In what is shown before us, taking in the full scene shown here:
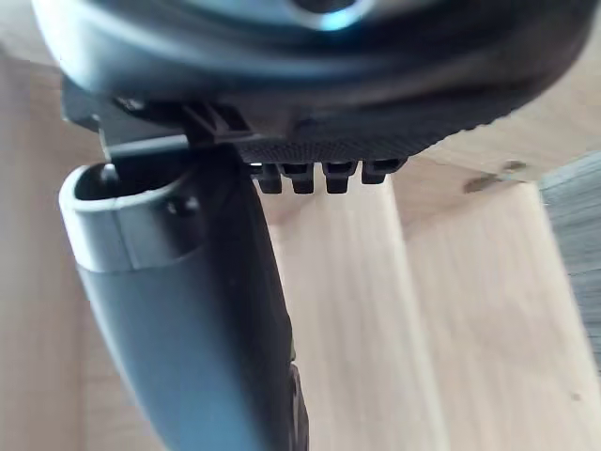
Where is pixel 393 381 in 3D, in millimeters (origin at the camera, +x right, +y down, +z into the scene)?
(108, 189, 352)

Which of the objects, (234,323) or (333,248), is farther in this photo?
(333,248)

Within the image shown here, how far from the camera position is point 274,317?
75 millimetres

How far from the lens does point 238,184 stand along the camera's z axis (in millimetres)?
63

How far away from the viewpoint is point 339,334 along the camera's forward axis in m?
0.440

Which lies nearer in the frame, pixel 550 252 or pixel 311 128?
pixel 311 128

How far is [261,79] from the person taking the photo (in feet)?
0.148

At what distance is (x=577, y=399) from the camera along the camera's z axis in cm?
49.3

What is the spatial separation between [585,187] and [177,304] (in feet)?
2.477

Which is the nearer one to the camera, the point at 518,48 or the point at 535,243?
the point at 518,48

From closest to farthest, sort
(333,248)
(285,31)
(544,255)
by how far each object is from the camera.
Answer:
1. (285,31)
2. (333,248)
3. (544,255)

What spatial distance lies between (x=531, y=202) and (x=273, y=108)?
0.708 meters

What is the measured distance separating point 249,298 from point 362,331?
0.371 meters

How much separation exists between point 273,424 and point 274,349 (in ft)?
0.069

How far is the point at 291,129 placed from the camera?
0.057 m

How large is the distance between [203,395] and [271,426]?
0.077ft

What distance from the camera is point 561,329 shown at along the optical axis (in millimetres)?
527

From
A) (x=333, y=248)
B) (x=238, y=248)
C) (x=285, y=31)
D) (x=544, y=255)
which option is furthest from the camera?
(x=544, y=255)

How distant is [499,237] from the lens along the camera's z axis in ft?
2.005

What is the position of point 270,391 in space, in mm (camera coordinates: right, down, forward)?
(-9, 41, 72)

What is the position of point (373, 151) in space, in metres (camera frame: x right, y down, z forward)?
(0.017, -0.020, 0.072)

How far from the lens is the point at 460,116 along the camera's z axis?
0.177 ft

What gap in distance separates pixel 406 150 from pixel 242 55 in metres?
0.046
